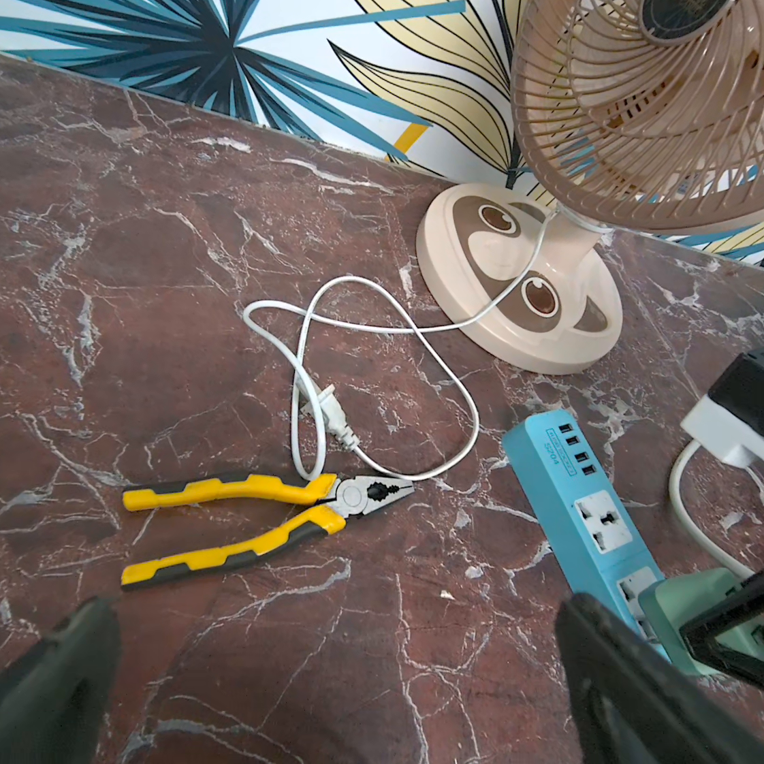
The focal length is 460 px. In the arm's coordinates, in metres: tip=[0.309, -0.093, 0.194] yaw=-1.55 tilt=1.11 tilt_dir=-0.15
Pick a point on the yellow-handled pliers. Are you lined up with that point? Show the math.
Yellow-handled pliers: pixel (299, 534)
Where the gripper would land if lowered vertically: (223, 666)
Offset right in the image ≈ 0.032 m
Offset up in the image ≈ 0.059 m
Image right, in the arm's axes = (cos(yaw), sin(yaw)) = (cos(-1.55), sin(-1.55)) = (0.021, -1.000)
Image up, in the arm's axes = (-sin(yaw), cos(yaw)) = (1.000, 0.021)
Move = offset right · image right + offset up · image up = 0.032 · (0.021, -1.000) + 0.059 · (1.000, 0.021) = (0.060, -0.031) m
Goal = tip + move = (0.309, -0.093) + (0.060, -0.031) = (0.369, -0.124) m
Distance to move = √(0.060² + (-0.031)²) = 0.068 m
Lined up (within 0.02 m)? 0.068 ≥ 0.02, so no
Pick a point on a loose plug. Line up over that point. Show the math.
Loose plug: pixel (338, 424)
Where the gripper would land if lowered vertically: (223, 666)
Offset right in the image ≈ 0.056 m
Offset up in the image ≈ 0.129 m
Image right, in the arm's axes = (cos(yaw), sin(yaw)) = (cos(-1.55), sin(-1.55)) = (0.021, -1.000)
Image up, in the arm's axes = (-sin(yaw), cos(yaw)) = (1.000, 0.021)
Move = offset right · image right + offset up · image up = 0.056 · (0.021, -1.000) + 0.129 · (1.000, 0.021) = (0.130, -0.053) m
Goal = tip + move = (0.309, -0.093) + (0.130, -0.053) = (0.439, -0.146) m
Distance to move = √(0.130² + (-0.053)²) = 0.140 m
Already lined up (within 0.02 m)? 0.140 ≥ 0.02, so no
